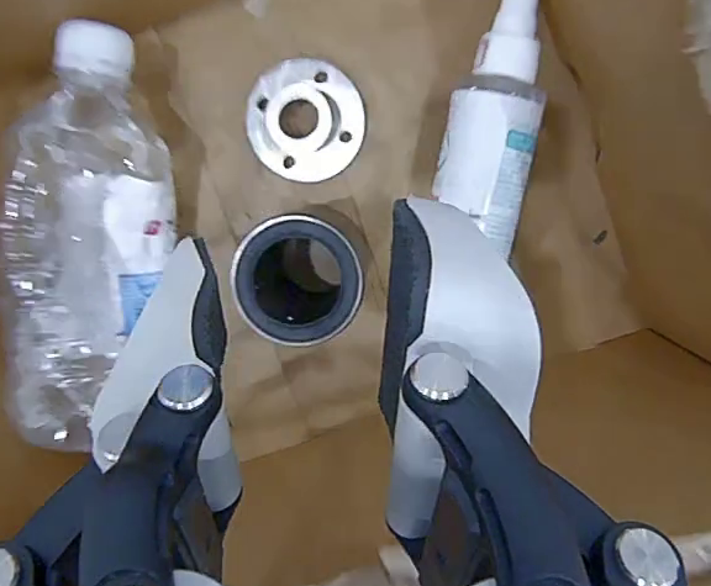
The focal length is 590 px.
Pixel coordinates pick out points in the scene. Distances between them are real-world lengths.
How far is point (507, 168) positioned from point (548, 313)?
0.304 feet

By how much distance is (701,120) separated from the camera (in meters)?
0.170

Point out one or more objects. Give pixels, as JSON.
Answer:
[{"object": "black ring", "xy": [298, 327]}]

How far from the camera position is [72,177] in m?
0.245

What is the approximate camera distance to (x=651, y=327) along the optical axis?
29.1 centimetres

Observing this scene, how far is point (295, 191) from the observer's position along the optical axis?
0.961 feet

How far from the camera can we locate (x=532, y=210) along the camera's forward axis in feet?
0.961

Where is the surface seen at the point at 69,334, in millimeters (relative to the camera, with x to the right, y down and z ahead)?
(-128, 19, 259)

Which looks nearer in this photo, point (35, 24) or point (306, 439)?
point (35, 24)

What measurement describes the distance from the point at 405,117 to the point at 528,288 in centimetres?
10.6

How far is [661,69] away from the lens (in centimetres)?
18.4

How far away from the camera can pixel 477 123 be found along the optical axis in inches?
9.54

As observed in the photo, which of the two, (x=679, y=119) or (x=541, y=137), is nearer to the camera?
(x=679, y=119)

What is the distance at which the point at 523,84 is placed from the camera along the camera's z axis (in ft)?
0.799

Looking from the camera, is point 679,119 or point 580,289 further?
point 580,289

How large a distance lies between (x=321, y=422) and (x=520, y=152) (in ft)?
0.560

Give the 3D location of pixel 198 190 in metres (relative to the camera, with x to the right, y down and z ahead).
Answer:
(-0.085, -0.050, 0.294)

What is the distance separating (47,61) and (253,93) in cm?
9.8
